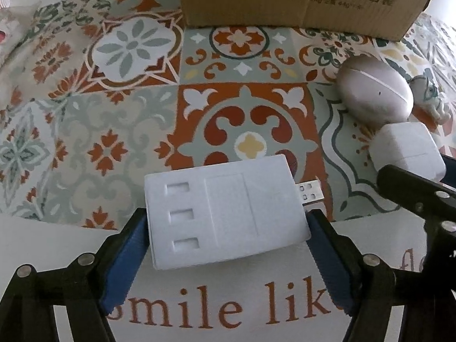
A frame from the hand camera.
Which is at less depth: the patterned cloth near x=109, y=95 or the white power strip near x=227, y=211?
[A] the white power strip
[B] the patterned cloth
A
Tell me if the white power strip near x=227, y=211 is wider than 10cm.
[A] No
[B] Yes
A
